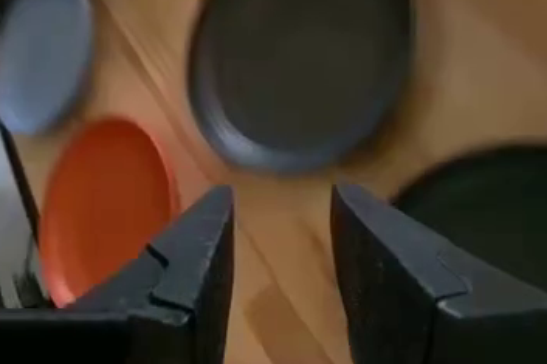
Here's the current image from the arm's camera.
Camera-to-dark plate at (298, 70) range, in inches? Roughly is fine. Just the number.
15
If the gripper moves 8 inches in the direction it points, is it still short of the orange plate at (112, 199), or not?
yes
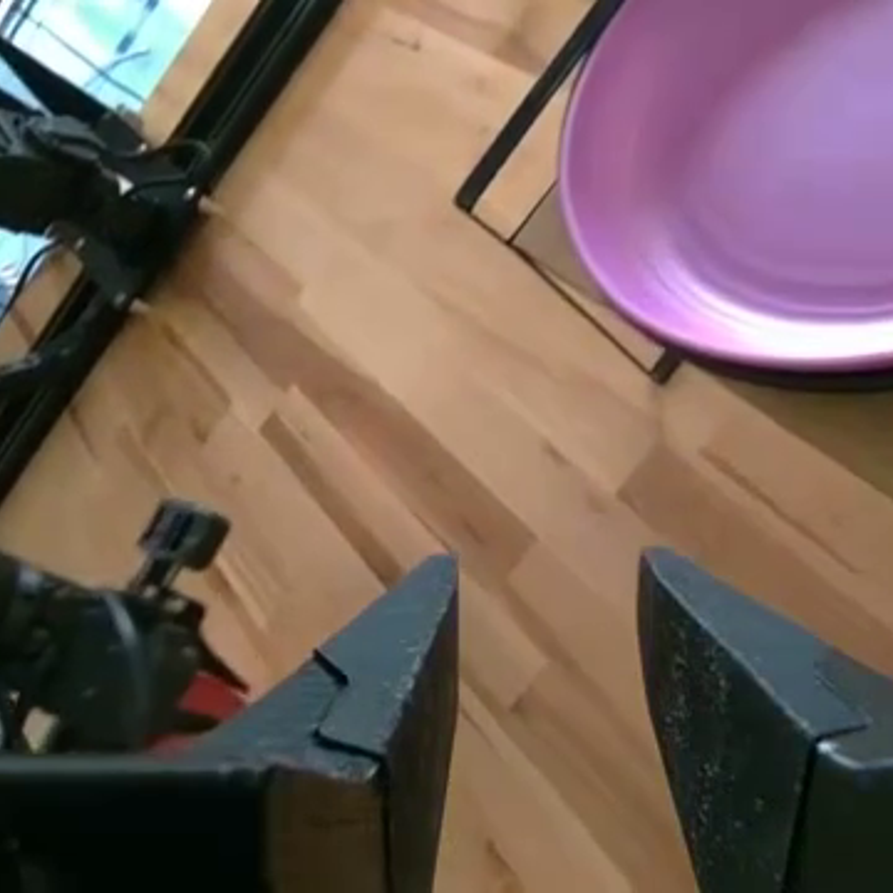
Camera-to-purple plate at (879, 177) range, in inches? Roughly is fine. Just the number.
9
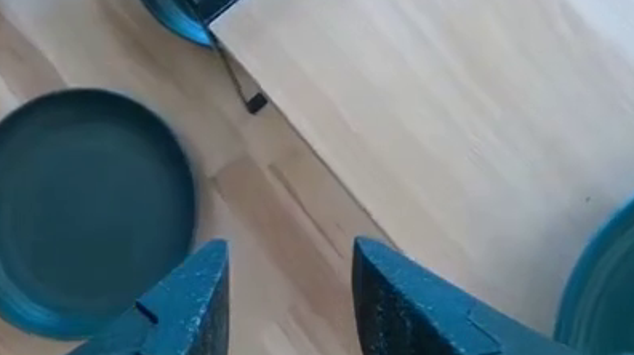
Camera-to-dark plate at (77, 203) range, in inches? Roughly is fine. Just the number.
17
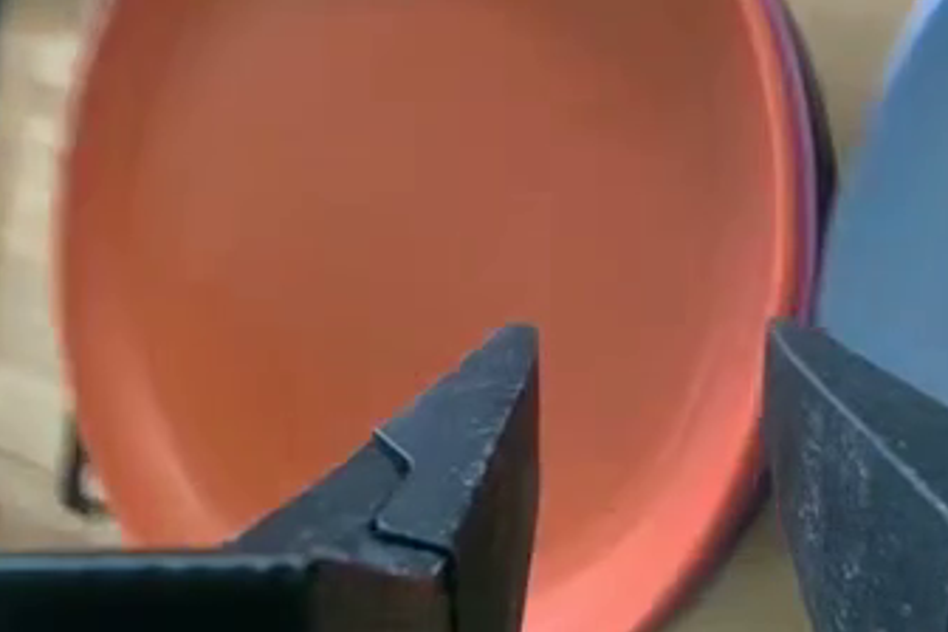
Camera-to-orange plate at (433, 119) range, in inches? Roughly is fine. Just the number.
8
